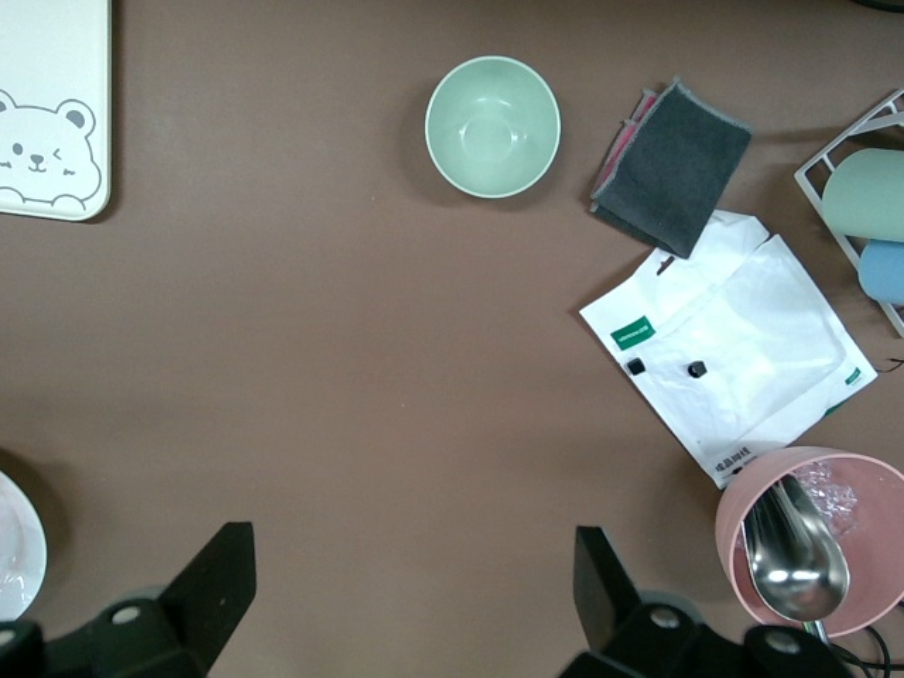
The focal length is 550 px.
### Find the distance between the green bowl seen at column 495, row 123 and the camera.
0.520 meters.

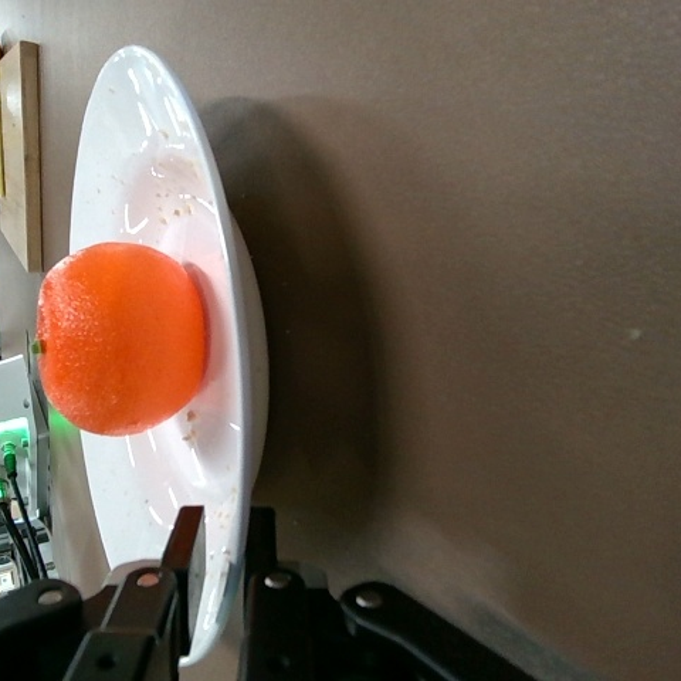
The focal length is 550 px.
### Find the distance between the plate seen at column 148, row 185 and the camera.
0.231 meters.

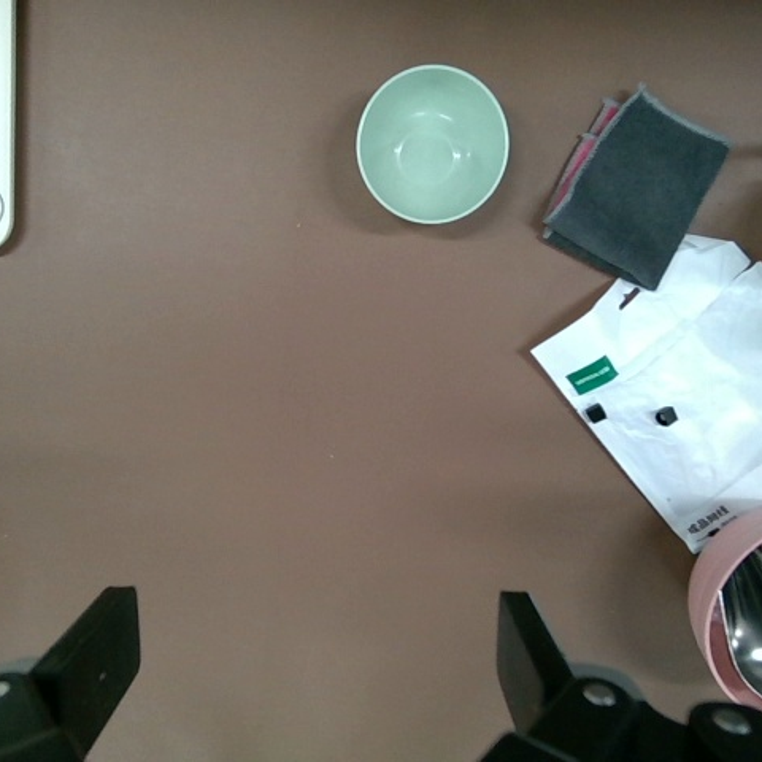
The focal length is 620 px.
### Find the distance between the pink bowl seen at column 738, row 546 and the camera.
0.526 meters.

